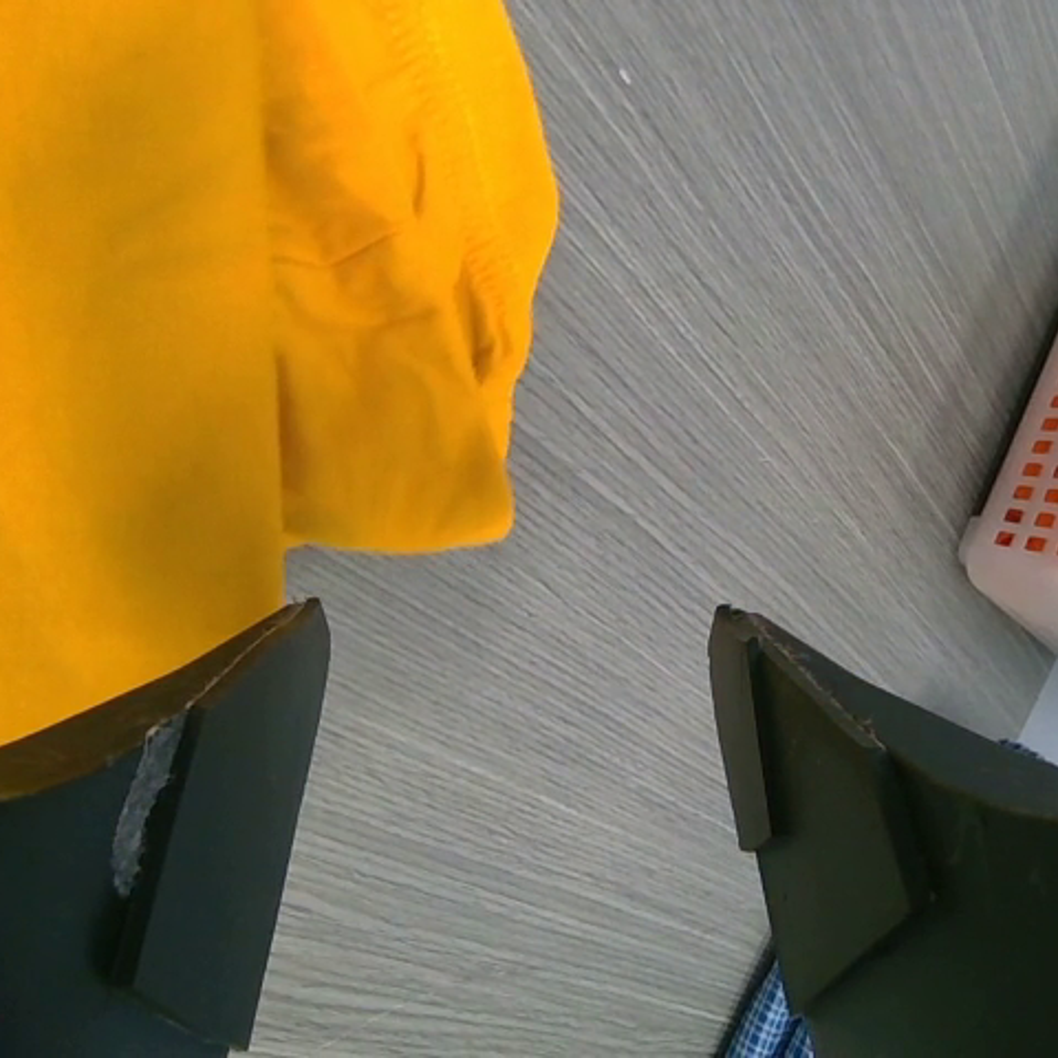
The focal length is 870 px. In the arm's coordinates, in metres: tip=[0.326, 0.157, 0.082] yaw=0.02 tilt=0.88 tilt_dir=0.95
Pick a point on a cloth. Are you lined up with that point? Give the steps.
Cloth: at (100, 252)
Spot straight below the gripper: (354, 555)
Gap right in the picture ≈ -0.053 m
Gap up in the picture ≈ 0.064 m
Picture right, in the arm's axes = (cos(yaw), sin(yaw)) = (cos(0.02), sin(0.02)) = (1.000, 0.020)
Picture up, in the arm's axes = (-sin(yaw), cos(yaw)) = (-0.020, 1.000)
Move = gap right * picture right + gap up * picture up = -0.053 * (1.000, 0.020) + 0.064 * (-0.020, 1.000) = (-0.054, 0.063) m
Goal = tip + move = (0.326, 0.157) + (-0.054, 0.063) = (0.272, 0.220) m
Distance to move = sqrt((-0.054)^2 + 0.063^2) = 0.083 m
Lined up (within 0.02 m)? 0.083 >= 0.02, so no
